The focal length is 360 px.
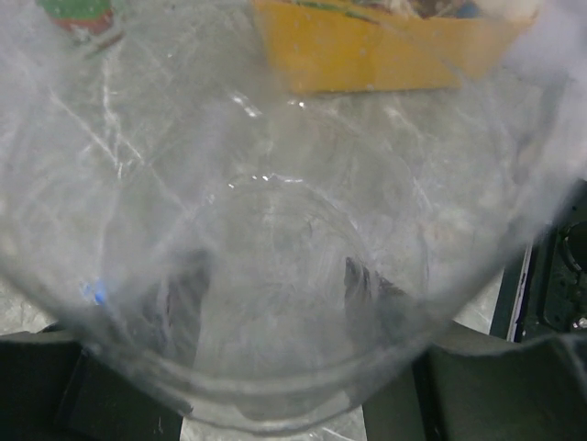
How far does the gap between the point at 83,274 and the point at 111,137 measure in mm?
143

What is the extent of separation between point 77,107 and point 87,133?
0.114ft

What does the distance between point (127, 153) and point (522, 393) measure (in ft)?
1.271

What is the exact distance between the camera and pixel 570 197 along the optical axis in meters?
0.418

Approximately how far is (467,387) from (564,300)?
403 mm

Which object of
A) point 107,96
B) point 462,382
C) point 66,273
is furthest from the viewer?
point 107,96

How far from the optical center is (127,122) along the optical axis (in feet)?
1.237

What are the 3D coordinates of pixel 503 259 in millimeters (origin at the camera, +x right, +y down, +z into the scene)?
(229, 40, 385)

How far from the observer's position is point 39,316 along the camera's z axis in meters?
0.282

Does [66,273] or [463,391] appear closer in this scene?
[463,391]

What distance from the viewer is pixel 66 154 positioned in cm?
36.5

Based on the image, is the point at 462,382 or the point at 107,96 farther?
the point at 107,96

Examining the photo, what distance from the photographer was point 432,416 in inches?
2.78

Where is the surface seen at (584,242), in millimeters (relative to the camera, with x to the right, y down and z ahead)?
(311, 21, 378)

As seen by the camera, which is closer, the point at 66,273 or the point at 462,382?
the point at 462,382

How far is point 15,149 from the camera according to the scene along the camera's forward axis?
35.9 centimetres

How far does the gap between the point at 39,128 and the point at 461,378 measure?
1.464ft

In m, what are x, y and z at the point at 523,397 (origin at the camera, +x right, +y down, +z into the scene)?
(0.030, 0.023, 0.046)

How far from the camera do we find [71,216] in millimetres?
342

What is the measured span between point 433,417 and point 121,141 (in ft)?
1.255

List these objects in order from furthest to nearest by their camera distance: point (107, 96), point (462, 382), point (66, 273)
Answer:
1. point (107, 96)
2. point (66, 273)
3. point (462, 382)

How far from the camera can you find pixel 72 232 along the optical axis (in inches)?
13.25

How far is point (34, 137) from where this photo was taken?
1.213 ft
